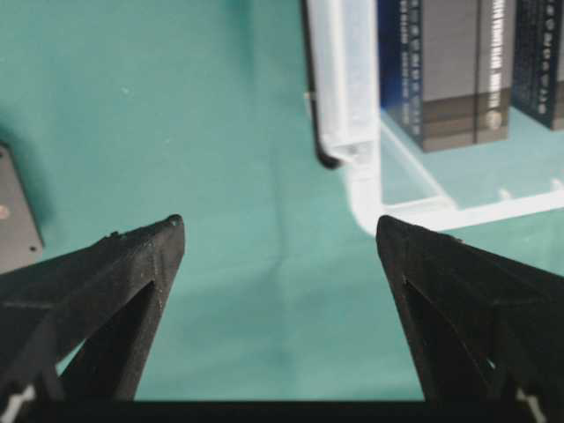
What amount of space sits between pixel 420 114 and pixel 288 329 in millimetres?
269

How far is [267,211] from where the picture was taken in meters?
0.459

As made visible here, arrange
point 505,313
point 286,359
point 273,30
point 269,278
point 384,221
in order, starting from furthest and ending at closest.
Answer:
point 286,359 → point 269,278 → point 273,30 → point 384,221 → point 505,313

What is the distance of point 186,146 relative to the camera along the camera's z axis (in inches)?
16.58

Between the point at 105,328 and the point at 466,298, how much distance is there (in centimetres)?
8.4

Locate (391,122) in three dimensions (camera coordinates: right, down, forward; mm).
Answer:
(81, -58, 380)

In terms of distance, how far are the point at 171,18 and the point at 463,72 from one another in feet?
0.634

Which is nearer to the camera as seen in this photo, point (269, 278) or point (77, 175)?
point (77, 175)

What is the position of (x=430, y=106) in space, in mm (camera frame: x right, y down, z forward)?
(91, -58, 323)

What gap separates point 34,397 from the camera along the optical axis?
0.088 m

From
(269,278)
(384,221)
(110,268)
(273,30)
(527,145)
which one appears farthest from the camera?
(269,278)

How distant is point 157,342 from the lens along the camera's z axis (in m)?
0.509

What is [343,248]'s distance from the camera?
1.604 feet

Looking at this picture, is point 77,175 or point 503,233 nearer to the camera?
point 77,175

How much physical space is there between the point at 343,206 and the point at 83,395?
362 mm

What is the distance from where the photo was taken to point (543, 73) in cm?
33.7

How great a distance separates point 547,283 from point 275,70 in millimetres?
326

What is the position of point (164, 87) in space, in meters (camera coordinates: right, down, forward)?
(-0.077, -0.085, 0.398)

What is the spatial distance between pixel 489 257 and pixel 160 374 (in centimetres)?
46.2

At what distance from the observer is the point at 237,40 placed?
38.9 cm

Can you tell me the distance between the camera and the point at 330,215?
470mm

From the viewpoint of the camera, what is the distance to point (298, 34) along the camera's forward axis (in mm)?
394

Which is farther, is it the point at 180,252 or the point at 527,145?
the point at 527,145
